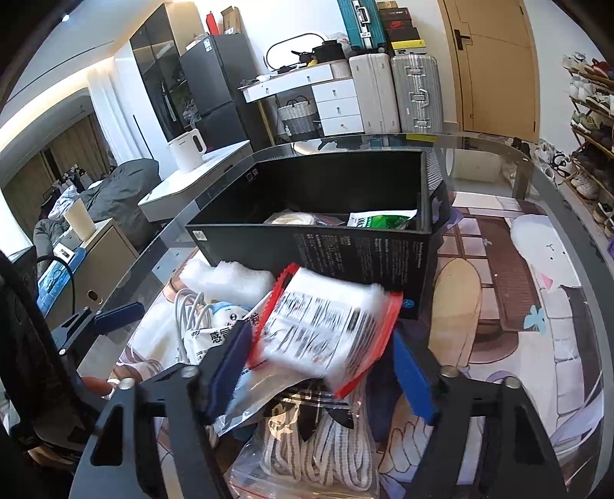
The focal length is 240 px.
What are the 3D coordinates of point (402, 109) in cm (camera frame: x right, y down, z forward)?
(63.2, -117.8, 140.9)

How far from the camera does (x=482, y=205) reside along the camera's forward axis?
0.219 m

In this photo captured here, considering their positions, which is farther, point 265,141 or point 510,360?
point 265,141

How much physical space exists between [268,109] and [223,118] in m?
0.456

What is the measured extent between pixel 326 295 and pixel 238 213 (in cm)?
15.1

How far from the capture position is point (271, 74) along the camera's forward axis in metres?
1.511

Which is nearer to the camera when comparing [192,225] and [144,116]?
[192,225]

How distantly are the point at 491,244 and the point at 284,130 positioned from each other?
2335mm

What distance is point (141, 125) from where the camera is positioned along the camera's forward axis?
205.4 centimetres

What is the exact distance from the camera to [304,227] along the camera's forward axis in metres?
0.125

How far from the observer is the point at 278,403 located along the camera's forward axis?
4.12 inches

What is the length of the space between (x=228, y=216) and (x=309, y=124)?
78.61 inches

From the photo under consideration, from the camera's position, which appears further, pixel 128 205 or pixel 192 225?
pixel 128 205

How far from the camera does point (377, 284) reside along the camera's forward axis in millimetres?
136

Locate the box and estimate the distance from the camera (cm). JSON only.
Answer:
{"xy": [319, 246], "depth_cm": 13.1}

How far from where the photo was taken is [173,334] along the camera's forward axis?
187 millimetres

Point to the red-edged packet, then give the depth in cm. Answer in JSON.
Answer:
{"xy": [326, 326], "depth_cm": 10.4}

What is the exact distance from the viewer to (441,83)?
142.6 centimetres

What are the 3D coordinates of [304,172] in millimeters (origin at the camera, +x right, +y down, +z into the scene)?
(-14, -96, 228)

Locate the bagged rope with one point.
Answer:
(319, 453)
